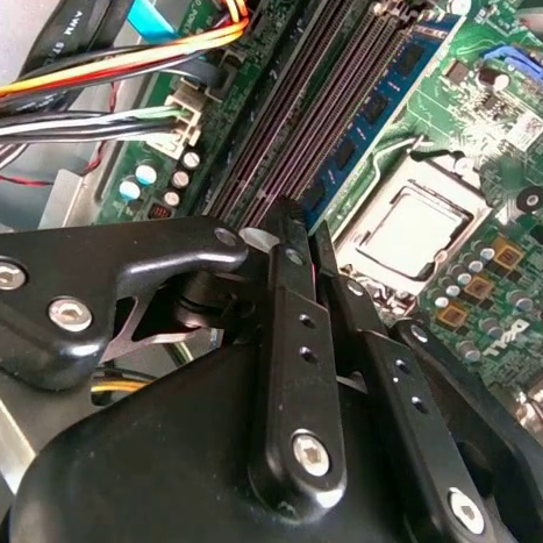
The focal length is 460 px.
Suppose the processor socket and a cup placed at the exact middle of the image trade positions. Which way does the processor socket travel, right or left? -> Left.
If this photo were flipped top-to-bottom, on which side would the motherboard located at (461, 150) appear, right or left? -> Right.
